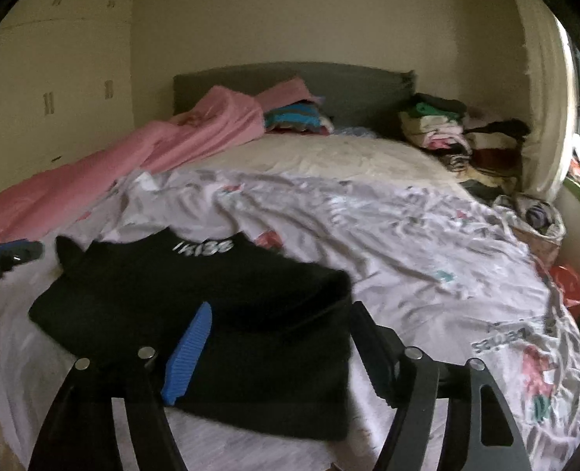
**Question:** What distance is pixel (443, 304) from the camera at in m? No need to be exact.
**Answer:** 0.26

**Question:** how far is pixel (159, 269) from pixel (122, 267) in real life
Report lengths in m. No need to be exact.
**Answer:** 0.07

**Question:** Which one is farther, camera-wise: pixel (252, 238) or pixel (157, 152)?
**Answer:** pixel (157, 152)

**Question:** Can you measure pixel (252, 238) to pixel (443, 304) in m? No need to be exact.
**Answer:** 0.31

